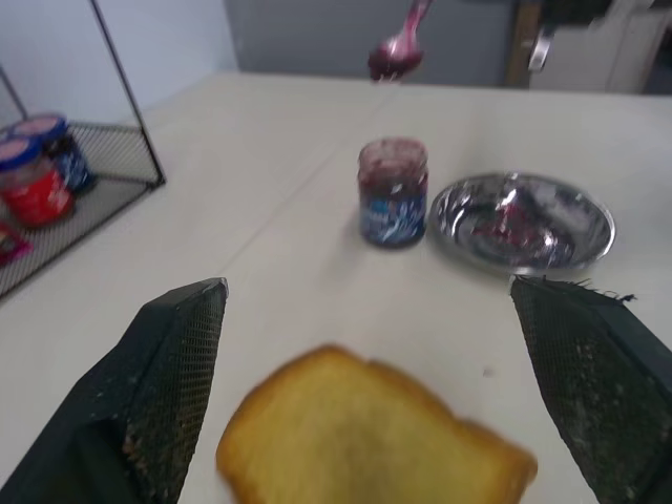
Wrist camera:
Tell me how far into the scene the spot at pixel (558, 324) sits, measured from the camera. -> about 8 centimetres
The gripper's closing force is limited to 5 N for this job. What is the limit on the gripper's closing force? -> The closing force is limited to 5 N.
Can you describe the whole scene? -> A pale tabletop holds an open jar with dark red contents and a shiny metal bowl with a red smear inside. A piece of bread is in the foreground between two dark gripper fingers, and a wire rack with more jars stands on the left. A spoon coated in something red is held up near the top of the view.
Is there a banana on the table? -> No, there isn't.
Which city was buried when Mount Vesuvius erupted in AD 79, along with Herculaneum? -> Pompeii
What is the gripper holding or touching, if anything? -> It looks like a slice of bread, but contact isn't clear.
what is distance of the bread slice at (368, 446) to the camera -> about 20 centimetres
